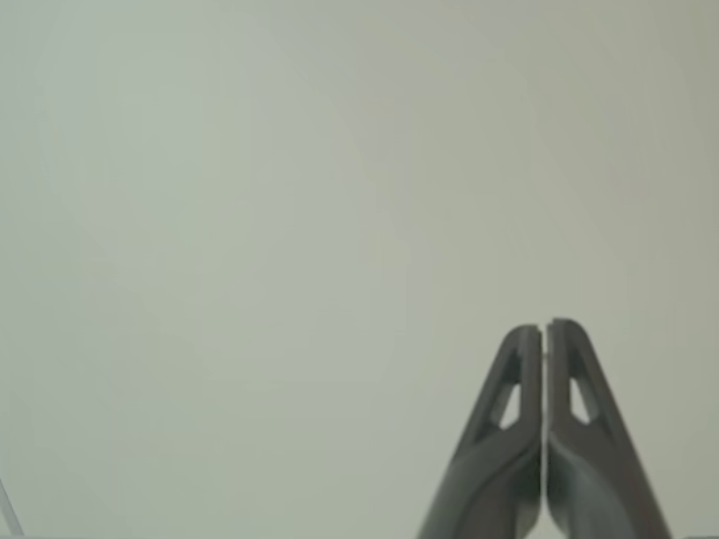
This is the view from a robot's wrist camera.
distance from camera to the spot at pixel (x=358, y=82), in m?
0.728 metres
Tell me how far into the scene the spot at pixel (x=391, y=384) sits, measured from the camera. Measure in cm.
87.9 centimetres
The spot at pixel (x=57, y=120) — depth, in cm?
81.5 centimetres
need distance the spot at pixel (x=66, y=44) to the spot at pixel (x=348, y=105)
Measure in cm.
29.3 centimetres
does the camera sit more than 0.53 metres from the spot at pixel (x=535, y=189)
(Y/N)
Y
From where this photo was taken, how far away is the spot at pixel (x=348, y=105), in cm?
74.1 centimetres
